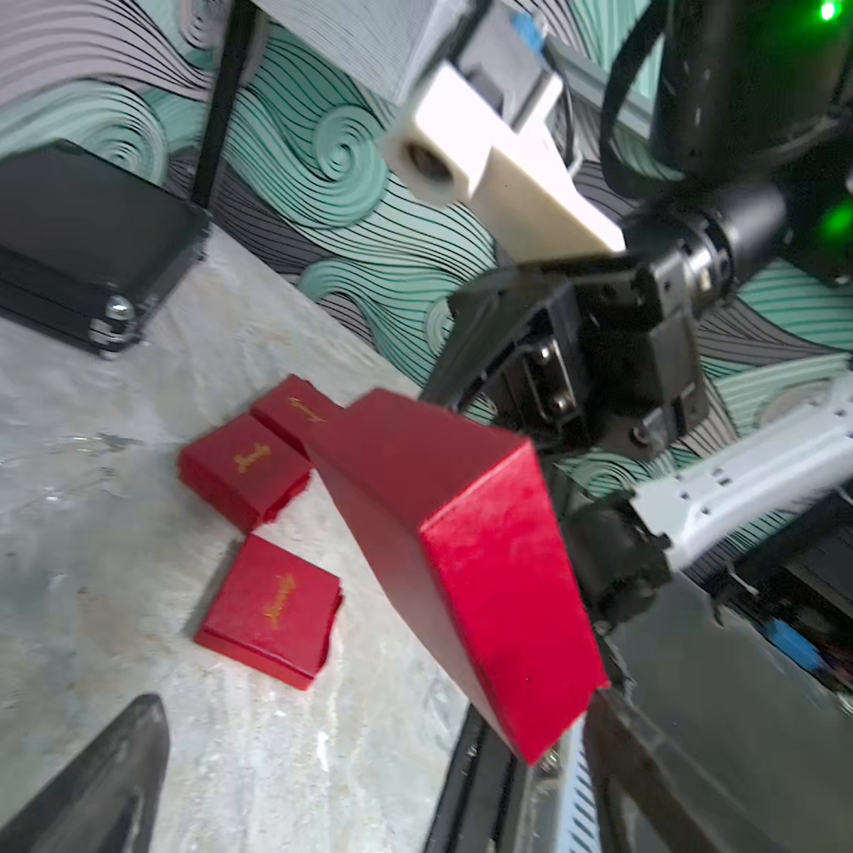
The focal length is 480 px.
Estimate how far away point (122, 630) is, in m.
0.311
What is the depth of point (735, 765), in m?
0.471
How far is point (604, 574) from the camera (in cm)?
39.9
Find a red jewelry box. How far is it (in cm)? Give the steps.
Pixel: (239, 466)
Opposite edges: (204, 436), (285, 505)
Apparent span = sqrt((285 - 204)^2 + (505 - 436)^2) = 106 px
Physical span: about 8.8 cm
Depth = focal length * physical span / apparent span = 480 * 8.8 / 106 = 39.8 cm
